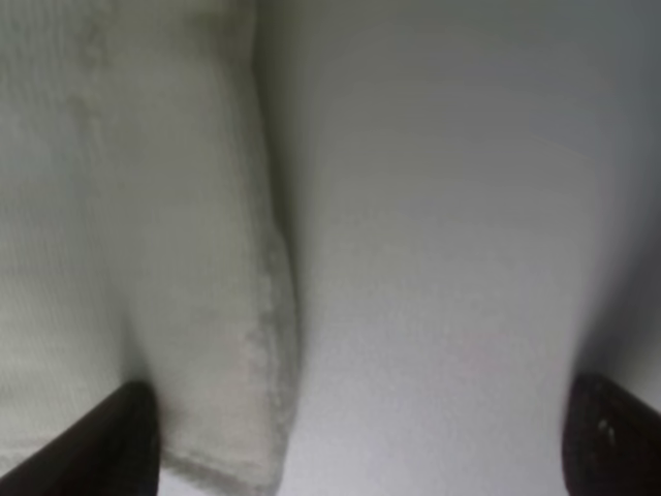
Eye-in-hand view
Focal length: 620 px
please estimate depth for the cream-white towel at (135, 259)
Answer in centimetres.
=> ~10.7 centimetres
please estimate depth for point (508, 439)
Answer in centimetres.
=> ~12.0 centimetres
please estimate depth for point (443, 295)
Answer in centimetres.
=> ~10.9 centimetres
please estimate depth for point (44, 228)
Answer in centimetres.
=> ~10.6 centimetres
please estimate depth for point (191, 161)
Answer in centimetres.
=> ~9.8 centimetres
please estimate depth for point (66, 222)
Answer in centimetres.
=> ~10.5 centimetres
